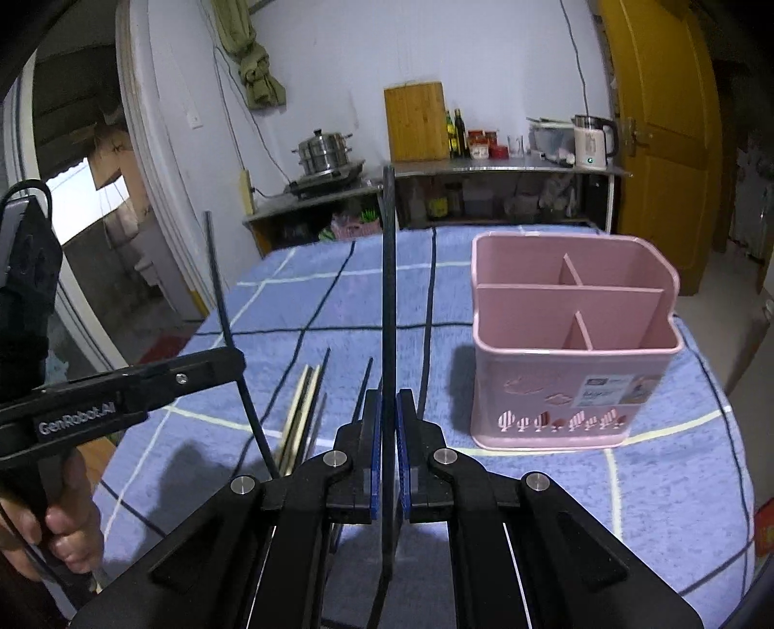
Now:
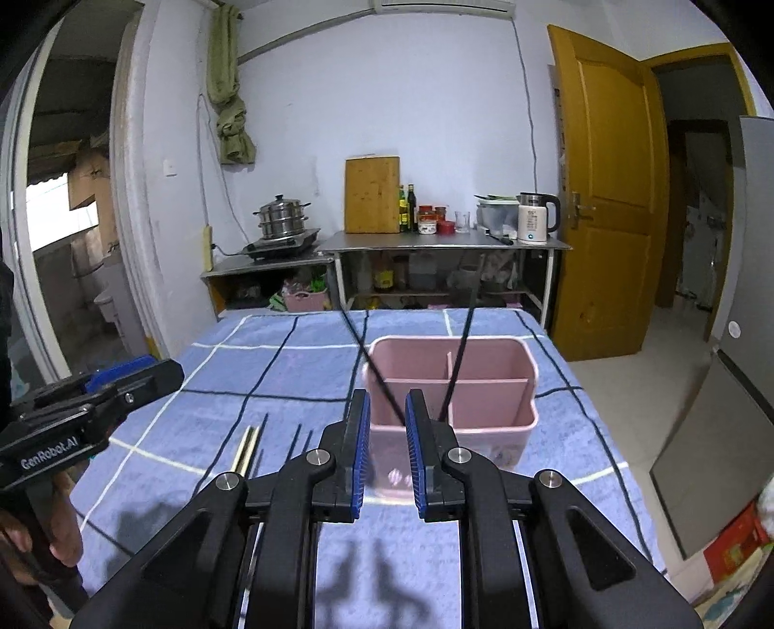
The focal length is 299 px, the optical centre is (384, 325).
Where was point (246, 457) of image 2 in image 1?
[305, 405]
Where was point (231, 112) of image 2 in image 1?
[252, 58]
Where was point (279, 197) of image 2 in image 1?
[318, 132]
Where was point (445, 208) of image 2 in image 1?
[496, 133]
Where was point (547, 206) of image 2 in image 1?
[604, 130]
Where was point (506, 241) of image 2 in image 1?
[564, 164]
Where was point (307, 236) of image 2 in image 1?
[353, 167]
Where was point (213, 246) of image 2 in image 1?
[252, 189]
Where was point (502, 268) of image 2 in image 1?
[560, 195]
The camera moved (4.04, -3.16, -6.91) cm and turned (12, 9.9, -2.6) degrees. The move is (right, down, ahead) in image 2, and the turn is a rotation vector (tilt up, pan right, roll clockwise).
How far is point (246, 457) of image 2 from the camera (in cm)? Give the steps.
Match in image 1: (305, 405)
Lens distortion: too large to triangulate
Depth by eye ≈ 31.7 cm
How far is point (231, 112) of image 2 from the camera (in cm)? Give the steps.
Match in image 1: (252, 58)
Lens distortion: too large to triangulate
Depth by eye ≈ 122.5 cm
